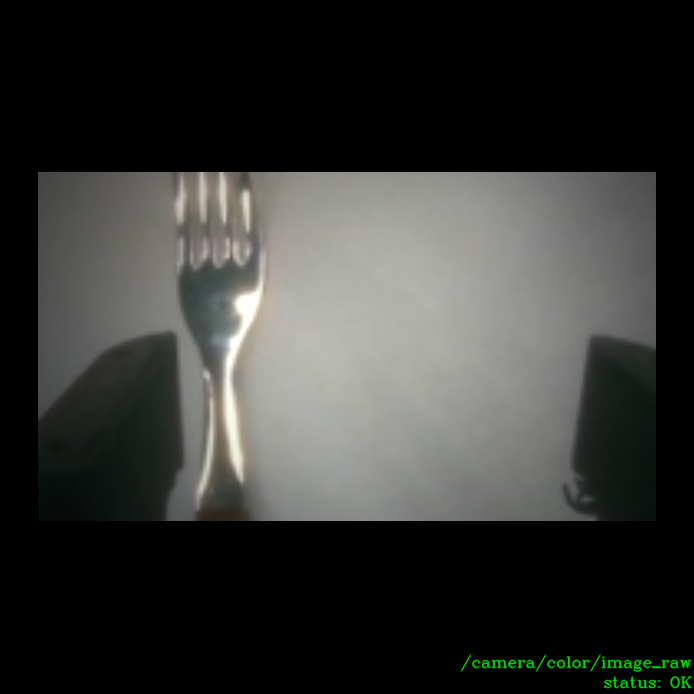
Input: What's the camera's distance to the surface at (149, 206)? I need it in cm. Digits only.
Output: 18.6
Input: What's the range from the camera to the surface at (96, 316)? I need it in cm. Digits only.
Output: 18.1
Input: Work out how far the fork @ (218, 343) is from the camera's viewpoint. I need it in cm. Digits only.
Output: 17.7
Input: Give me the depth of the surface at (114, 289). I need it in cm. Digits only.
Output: 18.2
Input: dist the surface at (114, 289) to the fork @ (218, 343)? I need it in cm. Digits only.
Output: 3.5
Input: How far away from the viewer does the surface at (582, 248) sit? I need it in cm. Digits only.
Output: 17.5
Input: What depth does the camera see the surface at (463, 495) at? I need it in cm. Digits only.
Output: 16.6
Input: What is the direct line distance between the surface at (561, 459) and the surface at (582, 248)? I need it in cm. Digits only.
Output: 5.6
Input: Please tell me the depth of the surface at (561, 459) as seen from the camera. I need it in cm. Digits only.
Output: 16.6
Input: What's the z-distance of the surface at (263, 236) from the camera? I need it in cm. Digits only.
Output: 18.2
